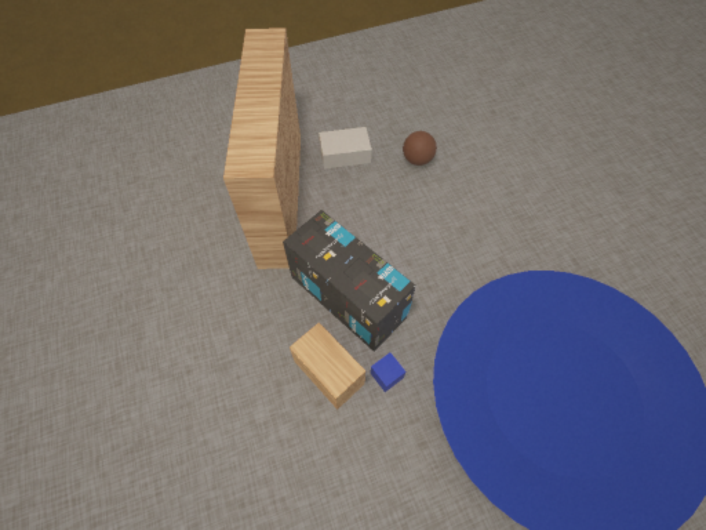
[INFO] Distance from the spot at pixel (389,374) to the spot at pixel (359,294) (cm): 8.4 centimeters
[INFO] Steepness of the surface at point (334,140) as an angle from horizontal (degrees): 0 deg
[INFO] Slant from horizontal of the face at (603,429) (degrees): 0 deg
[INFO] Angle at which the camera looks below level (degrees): 61 deg
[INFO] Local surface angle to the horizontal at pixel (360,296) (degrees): 1 deg
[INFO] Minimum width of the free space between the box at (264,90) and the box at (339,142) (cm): 2.6 centimeters
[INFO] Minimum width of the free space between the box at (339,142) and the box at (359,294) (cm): 12.0 centimeters
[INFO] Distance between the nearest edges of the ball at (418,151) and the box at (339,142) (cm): 4.0 centimeters
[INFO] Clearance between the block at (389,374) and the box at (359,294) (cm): 1.5 centimeters
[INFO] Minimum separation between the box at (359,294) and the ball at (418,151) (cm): 15.8 centimeters
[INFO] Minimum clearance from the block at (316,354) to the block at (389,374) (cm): 1.1 centimeters
